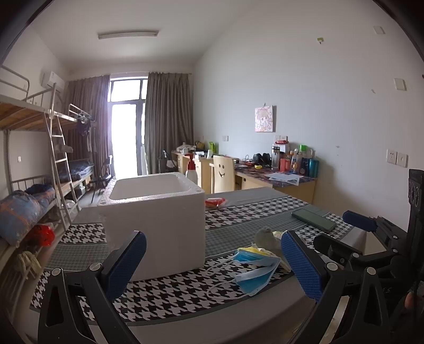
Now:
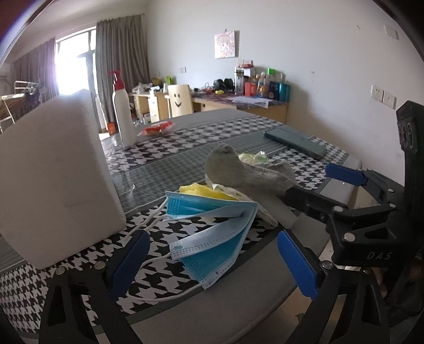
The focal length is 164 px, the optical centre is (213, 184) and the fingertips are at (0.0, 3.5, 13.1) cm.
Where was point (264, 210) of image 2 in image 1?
[283, 262]
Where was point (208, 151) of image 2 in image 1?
[253, 226]
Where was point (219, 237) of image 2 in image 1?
[260, 273]
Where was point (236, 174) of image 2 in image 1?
[271, 243]
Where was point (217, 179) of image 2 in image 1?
[261, 246]
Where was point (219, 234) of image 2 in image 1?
[260, 272]
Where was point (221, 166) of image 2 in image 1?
[264, 239]
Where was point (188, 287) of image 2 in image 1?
[241, 295]
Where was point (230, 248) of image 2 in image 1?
[264, 279]
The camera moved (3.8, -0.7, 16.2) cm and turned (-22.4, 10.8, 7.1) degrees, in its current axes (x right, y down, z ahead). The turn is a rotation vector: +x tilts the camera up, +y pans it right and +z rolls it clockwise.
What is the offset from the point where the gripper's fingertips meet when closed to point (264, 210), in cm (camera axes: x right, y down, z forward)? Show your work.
Match in image 1: (283, 262)
Lens distortion: too large to triangulate
Depth ~ 15.4 cm
Right of the camera ~ 5.0 cm
Down from the camera ~ 2.6 cm
From the fingertips = (right, down, depth) - fingertips = (5.0, 2.6, 15.4) - (0.0, 3.5, 13.1) = (5.0, -0.9, 2.3) cm
Between the fingers? no
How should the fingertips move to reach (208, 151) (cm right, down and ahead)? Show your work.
Match in image 1: (253, 226)
Lens distortion: too large to triangulate
Depth ~ 32.4 cm
Right of the camera ~ -0.9 cm
Down from the camera ~ -6.7 cm
From the fingertips = (right, down, depth) - fingertips = (-0.9, -6.7, 32.4) - (0.0, 3.5, 13.1) = (-0.9, -10.2, 19.3) cm
Between the fingers? no
